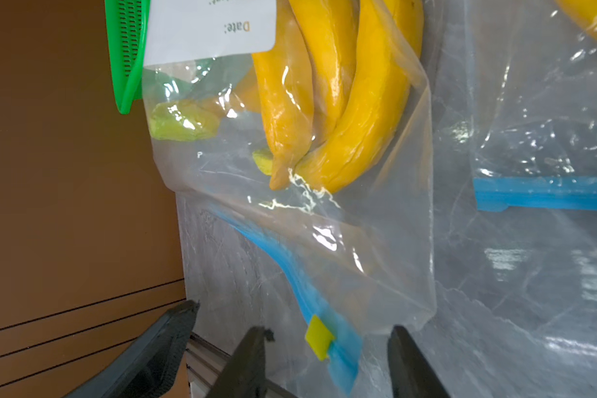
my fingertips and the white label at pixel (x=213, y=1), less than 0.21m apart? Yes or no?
Yes.
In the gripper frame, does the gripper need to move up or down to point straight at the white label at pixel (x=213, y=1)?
Up.
